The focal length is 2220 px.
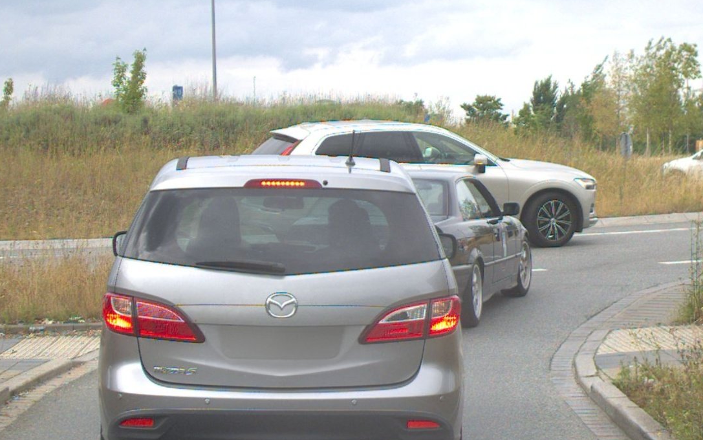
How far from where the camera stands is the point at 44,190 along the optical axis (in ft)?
113

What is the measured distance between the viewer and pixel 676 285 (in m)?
23.1

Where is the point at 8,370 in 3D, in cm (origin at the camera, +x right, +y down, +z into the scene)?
(-245, 107, 1580)

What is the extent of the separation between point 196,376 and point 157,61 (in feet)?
103

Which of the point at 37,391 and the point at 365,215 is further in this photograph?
the point at 37,391

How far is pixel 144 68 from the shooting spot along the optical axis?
4155 centimetres

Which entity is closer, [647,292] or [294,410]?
[294,410]

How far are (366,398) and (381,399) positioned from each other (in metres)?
0.08

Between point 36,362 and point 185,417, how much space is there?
6.74m

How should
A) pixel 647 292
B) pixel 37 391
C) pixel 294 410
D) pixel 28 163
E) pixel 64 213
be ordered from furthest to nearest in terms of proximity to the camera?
1. pixel 28 163
2. pixel 64 213
3. pixel 647 292
4. pixel 37 391
5. pixel 294 410

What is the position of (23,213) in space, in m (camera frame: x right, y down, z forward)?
(-5.03, -0.11, 33.93)

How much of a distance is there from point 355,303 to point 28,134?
29273mm

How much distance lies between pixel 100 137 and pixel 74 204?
4.36 m

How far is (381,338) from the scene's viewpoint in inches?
389

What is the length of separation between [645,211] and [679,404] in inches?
866

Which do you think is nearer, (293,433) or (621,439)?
(293,433)

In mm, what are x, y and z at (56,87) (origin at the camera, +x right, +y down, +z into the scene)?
(-5960, -2659, 44754)

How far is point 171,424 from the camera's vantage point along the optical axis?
989cm

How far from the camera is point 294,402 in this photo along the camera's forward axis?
989cm

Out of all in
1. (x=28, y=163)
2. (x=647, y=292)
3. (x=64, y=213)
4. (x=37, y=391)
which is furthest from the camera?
(x=28, y=163)

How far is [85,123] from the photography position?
38.2m

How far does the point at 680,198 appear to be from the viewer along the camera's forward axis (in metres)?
36.1

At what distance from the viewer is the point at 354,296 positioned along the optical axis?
988 cm
